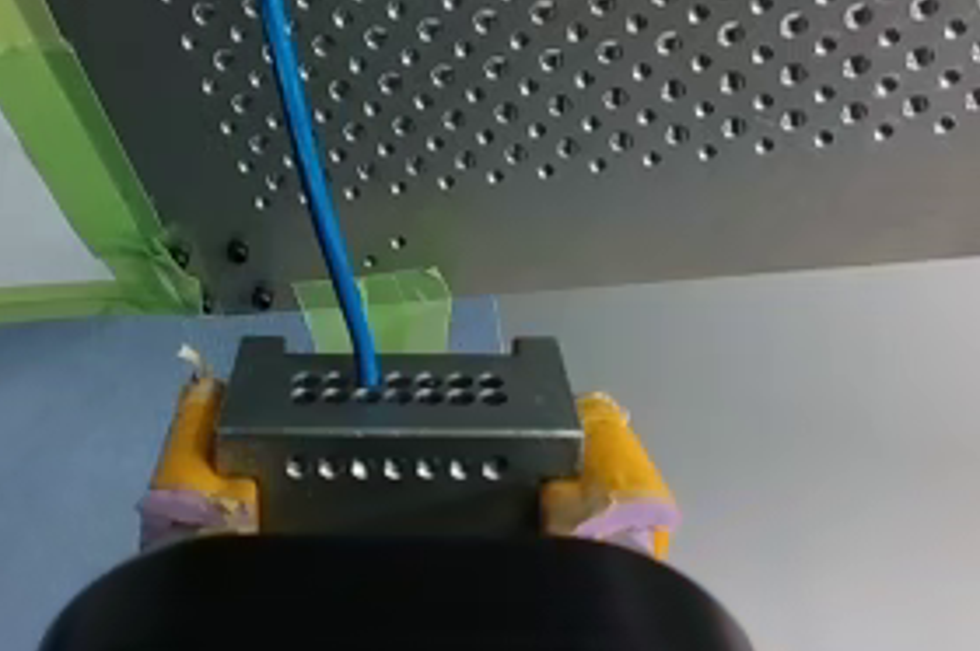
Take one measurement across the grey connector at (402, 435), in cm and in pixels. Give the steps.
True span ≈ 4.0 cm
Endpoints: (218, 435), (582, 435)
Span in the image = 582 - 218 = 364 px
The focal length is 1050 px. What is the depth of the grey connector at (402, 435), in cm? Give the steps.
Distance from the camera = focal length × true span / span in the image = 1050 × 4.0 / 364 = 11.5 cm
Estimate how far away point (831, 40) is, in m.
0.356
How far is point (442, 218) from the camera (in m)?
0.436
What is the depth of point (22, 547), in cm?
67.5
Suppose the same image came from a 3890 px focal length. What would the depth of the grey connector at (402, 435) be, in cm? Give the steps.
Distance from the camera = focal length × true span / span in the image = 3890 × 4.0 / 364 = 42.7 cm
